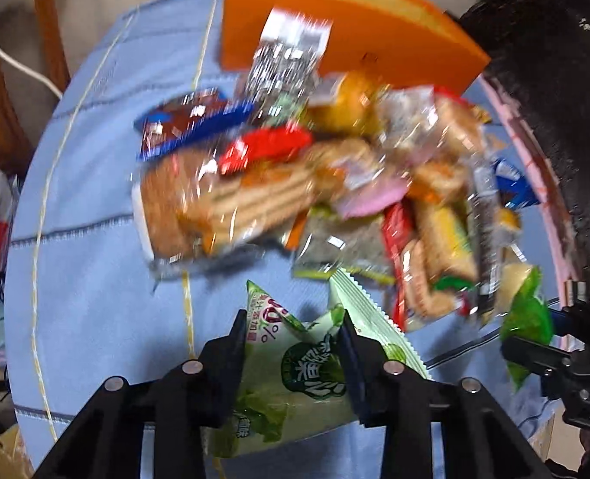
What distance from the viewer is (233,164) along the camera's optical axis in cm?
17.5

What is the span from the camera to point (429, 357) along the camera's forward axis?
0.687 ft

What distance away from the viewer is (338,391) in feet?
0.34

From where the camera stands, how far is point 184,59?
10.25 inches

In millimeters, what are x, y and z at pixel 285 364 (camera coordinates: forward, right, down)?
(109, -4, 55)

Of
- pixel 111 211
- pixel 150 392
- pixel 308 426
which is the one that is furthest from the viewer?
pixel 111 211

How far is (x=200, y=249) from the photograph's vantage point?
0.16 metres

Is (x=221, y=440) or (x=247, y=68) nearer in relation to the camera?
(x=221, y=440)

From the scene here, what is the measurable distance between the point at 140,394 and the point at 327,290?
15.5 centimetres

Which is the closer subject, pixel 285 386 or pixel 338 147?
pixel 285 386

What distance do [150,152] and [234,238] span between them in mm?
98

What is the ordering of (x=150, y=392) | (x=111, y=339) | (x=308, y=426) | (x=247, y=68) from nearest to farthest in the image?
(x=150, y=392), (x=308, y=426), (x=111, y=339), (x=247, y=68)

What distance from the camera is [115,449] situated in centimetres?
4.0

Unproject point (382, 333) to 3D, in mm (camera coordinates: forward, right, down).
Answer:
(117, 42, 44)

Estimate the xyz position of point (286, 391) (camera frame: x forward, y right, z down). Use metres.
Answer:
(0.103, -0.003, 0.066)

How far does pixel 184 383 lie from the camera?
0.222 ft

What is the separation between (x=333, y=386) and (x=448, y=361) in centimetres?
18.1

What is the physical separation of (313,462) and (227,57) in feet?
1.34

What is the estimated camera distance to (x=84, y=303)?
0.16 m

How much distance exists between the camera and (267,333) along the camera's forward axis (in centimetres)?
11.2

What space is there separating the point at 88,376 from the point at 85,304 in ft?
0.19

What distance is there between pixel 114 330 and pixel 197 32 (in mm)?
391
